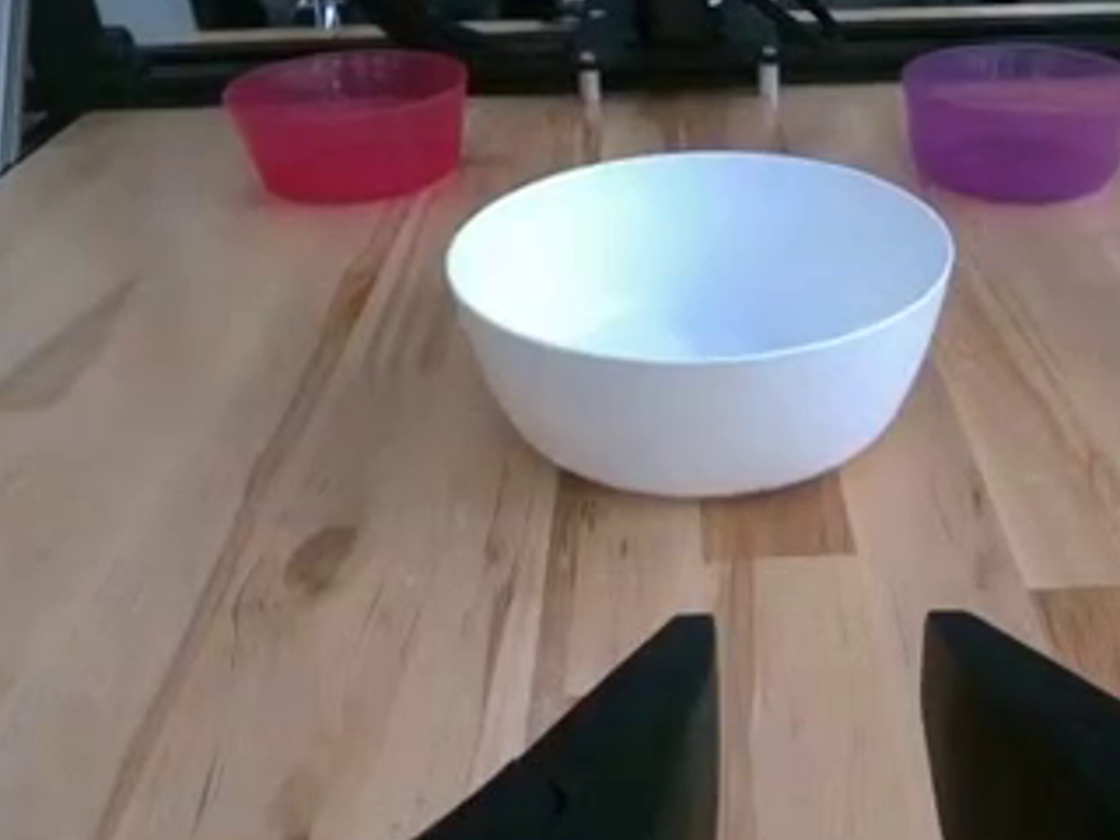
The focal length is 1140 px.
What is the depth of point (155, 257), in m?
0.516
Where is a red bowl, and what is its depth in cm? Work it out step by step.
Pixel: (362, 159)
Edges: (236, 126), (460, 126)
Size in the image = 460 - 236 = 224 px
Real size ≈ 10.5 cm
Depth = focal length · real size / size in the image = 1140 · 10.5 / 224 = 53.4 cm
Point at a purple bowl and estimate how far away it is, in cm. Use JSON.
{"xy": [1023, 106], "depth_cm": 52.2}
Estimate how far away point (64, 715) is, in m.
0.284
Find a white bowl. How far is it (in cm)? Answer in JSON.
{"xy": [701, 288], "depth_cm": 43.0}
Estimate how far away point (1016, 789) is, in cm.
8.0
